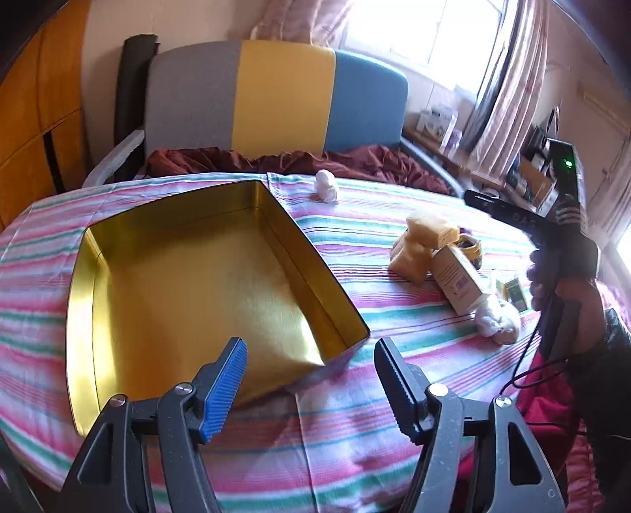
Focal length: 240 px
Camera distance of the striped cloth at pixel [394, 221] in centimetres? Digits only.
43.1

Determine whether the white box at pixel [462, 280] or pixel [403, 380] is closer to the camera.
pixel [403, 380]

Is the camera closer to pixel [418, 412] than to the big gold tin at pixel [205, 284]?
yes

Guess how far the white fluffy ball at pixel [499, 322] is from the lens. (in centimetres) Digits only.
27.3

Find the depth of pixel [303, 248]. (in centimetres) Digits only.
27.0

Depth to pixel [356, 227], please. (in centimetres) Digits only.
38.8

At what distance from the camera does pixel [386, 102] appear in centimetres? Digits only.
82.7

